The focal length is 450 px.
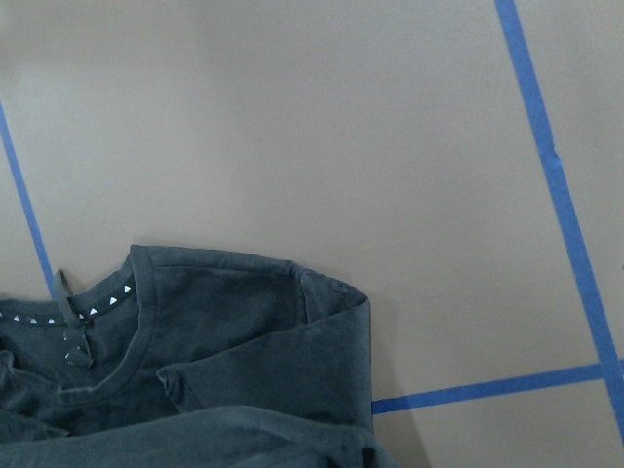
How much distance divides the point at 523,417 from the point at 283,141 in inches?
9.37

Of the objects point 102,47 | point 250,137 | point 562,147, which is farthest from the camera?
point 102,47

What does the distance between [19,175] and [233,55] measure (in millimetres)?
223

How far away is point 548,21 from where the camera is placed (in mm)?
259

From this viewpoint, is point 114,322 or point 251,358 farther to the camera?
point 114,322

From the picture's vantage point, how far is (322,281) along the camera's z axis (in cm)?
30.7

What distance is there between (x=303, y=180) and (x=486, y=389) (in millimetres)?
181

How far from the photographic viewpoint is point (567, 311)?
270 mm

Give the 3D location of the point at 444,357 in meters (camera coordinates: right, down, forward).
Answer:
(0.086, 0.082, 0.295)

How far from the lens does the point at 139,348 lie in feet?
1.17

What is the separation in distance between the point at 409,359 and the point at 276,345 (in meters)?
0.09

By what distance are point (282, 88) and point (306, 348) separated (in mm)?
181

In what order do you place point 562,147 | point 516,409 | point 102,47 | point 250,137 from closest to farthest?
point 562,147 < point 516,409 < point 250,137 < point 102,47

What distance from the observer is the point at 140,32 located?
34.1 cm

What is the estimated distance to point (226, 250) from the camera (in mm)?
334

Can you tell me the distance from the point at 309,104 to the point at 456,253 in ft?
0.46

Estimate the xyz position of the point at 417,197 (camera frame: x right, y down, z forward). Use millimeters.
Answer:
(67, -23, 291)

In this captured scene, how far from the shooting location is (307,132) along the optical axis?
309mm

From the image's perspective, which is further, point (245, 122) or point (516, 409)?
point (245, 122)

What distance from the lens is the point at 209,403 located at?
335 mm

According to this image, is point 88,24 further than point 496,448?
Yes

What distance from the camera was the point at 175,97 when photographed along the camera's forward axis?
0.34 m

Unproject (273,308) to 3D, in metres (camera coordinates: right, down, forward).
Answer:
(-0.028, 0.054, 0.322)
